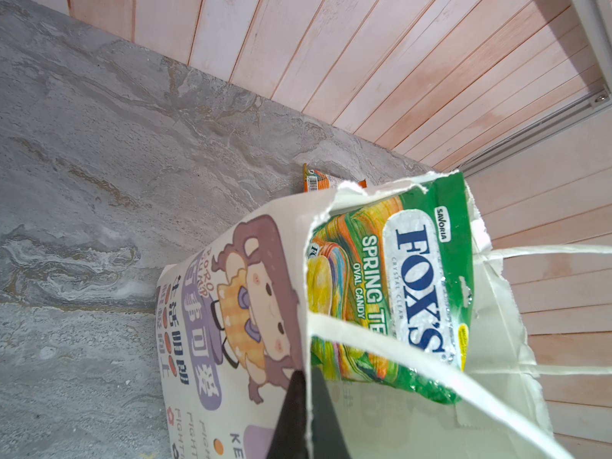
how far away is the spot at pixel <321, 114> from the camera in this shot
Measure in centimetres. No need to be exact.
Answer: Approximately 53 centimetres.
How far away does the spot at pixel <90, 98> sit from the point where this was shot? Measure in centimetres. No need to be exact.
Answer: Roughly 31 centimetres from the viewpoint.
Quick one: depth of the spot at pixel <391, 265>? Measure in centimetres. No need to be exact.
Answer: Looks like 14 centimetres.
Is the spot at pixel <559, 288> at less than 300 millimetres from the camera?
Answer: no
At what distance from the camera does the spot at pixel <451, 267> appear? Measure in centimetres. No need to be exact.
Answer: 14 centimetres, roughly.
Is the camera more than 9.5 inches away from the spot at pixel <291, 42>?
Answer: yes
